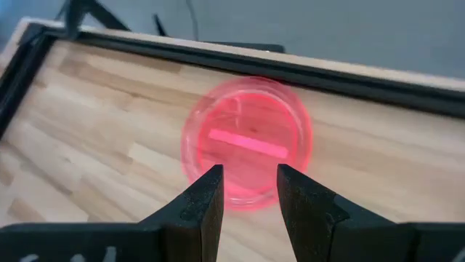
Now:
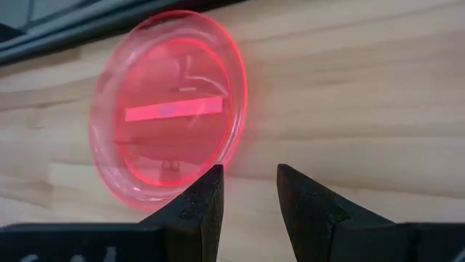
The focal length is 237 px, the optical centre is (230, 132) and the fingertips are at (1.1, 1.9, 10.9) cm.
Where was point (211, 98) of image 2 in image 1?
[280, 147]
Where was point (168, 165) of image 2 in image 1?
[238, 181]
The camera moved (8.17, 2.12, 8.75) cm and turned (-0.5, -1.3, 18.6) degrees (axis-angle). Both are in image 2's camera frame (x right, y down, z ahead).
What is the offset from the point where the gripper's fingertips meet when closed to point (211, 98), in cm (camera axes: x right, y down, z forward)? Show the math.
In image 1: (280, 147)
Lens distortion: small
Without the rotation = (280, 147) rotated by (0.5, 1.3, -18.6) degrees = (287, 127)
Parallax in x = 287 - 211 = 76 px
Pixels from centre = 287 - 230 = 57 px
Depth = (focal length * move right - pixels from centre * move ahead) / parallax = (237 * 8.17 - 57 * 8.75) / 76 = (1936.29 - 498.75) / 76 = 1437.54 / 76 = 18.9 cm
Right of the camera = (x - centre x) * depth / focal length = (211 - 230) * 18.9 / 237 = -1.5 cm
Down from the camera = (y - centre y) * depth / focal length = (98 - 132) * 18.9 / 237 = -2.7 cm
From the fingertips = (right, down, depth) - fingertips = (-1.5, -2.7, 18.9) - (1.1, 1.9, 10.9) = (-2.6, -4.6, 8.0) cm
Would the fingertips close on that exact spot? no
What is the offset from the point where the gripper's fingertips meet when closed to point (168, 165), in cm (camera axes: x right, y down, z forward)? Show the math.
In image 1: (238, 181)
Lens distortion: small
Without the rotation = (238, 181) rotated by (0.5, 1.3, -18.6) degrees = (258, 173)
Parallax in x = 258 - 168 = 90 px
Pixels from centre = 258 - 230 = 28 px
Depth = (focal length * move right - pixels from centre * move ahead) / parallax = (237 * 8.17 - 28 * 8.75) / 90 = (1936.29 - 245) / 90 = 1691.29 / 90 = 18.8 cm
Right of the camera = (x - centre x) * depth / focal length = (168 - 230) * 18.8 / 237 = -4.9 cm
Down from the camera = (y - centre y) * depth / focal length = (165 - 132) * 18.8 / 237 = 2.6 cm
From the fingertips = (right, down, depth) - fingertips = (-4.9, 2.6, 18.8) - (1.1, 1.9, 10.9) = (-6.0, 0.7, 7.9) cm
Would the fingertips close on that exact spot? no
